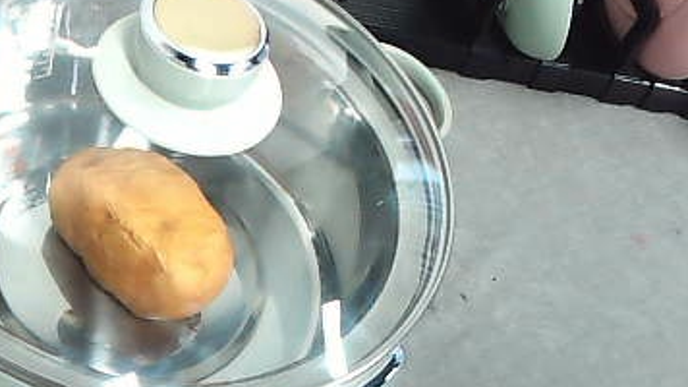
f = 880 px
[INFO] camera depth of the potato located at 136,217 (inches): 14.5
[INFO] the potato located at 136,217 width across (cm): 5.9
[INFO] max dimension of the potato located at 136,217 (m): 0.087
